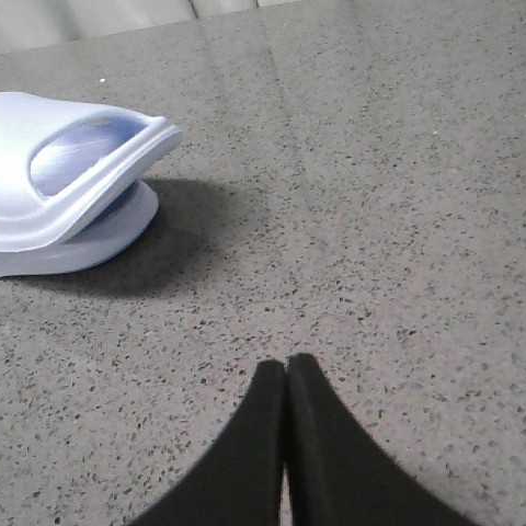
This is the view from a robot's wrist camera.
**Question:** Estimate how far the slipper near (29, 167) sits to the left or right of the gripper tips.
[A] left: 11.3 cm
[B] right: 11.3 cm
**Answer:** A

**Question:** In gripper-forward terms, how far away is the slipper near (29, 167) from the tips?
[A] 3.1 cm
[B] 1.4 cm
[C] 14.0 cm
[D] 6.5 cm
**Answer:** C

